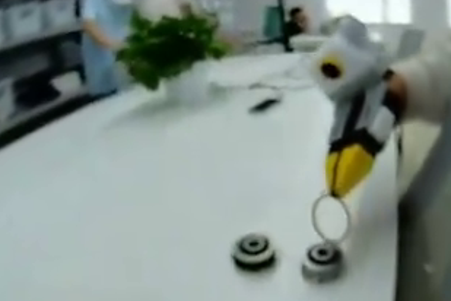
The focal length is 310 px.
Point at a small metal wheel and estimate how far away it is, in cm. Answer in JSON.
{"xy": [253, 252], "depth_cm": 29.3}
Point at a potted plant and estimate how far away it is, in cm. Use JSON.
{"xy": [168, 50], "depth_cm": 81.7}
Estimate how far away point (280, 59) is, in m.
1.66
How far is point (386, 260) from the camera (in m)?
0.28
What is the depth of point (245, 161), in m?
0.52
